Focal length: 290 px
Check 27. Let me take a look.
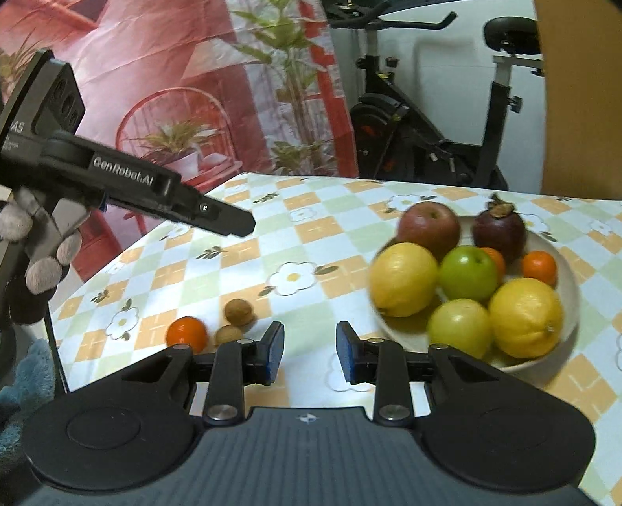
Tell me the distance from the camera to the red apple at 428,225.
About 23.6 cm.
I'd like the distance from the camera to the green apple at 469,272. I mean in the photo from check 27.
About 17.9 cm.
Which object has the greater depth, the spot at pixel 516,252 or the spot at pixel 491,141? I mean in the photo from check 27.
The spot at pixel 491,141.
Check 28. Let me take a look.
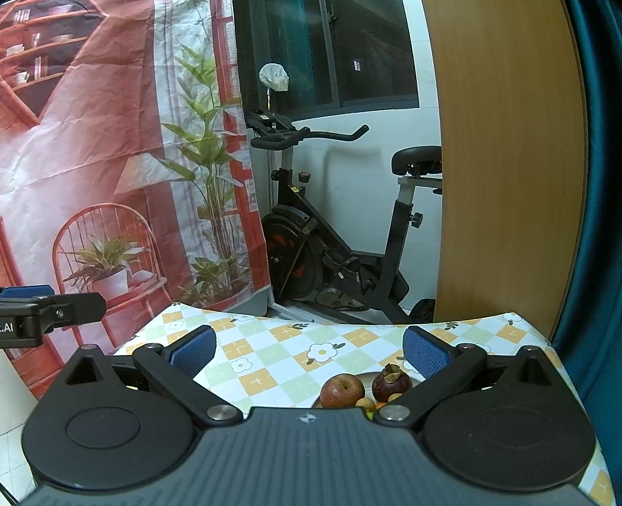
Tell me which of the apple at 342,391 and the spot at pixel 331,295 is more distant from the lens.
The spot at pixel 331,295.
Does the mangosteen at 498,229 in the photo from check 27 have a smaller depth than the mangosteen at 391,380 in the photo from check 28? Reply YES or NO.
YES.
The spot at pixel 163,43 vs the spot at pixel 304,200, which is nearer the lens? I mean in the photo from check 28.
The spot at pixel 163,43.
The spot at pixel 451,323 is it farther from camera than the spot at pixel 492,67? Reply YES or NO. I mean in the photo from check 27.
NO.
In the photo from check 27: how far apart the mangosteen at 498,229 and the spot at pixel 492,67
About 103.5 cm.
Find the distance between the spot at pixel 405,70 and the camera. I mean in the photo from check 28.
About 108.8 cm.
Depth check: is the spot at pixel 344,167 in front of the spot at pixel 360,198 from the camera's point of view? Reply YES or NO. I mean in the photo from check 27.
NO.
